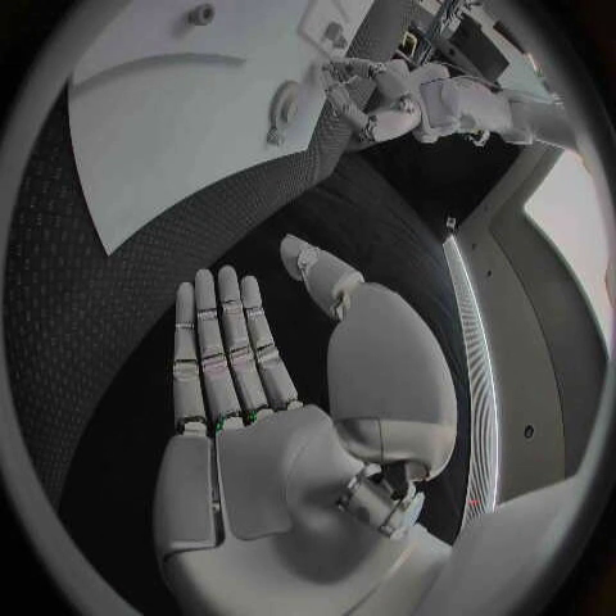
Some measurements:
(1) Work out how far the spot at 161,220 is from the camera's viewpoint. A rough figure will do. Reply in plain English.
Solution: The distance between the lens and the spot at 161,220 is 5 inches.
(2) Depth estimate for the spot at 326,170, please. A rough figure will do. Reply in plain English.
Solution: In camera coordinates, the spot at 326,170 has a depth of 23 inches.
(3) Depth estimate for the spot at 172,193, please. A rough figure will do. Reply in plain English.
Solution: The camera depth at the spot at 172,193 is 5 inches.
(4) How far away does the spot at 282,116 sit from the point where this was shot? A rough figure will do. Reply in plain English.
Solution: The spot at 282,116 lies at roughly 7 inches from the camera.
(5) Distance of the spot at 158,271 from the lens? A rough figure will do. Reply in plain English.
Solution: The camera's distance to the spot at 158,271 comes out to 6 inches.
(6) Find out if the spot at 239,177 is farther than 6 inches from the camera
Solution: yes
